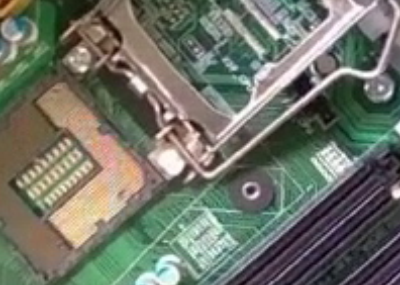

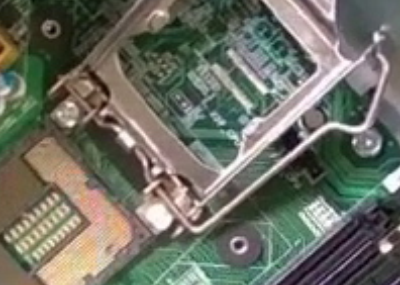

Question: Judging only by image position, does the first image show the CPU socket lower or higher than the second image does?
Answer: Higher

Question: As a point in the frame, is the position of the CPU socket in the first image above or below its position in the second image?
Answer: Above

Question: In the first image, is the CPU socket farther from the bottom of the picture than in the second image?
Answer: Yes

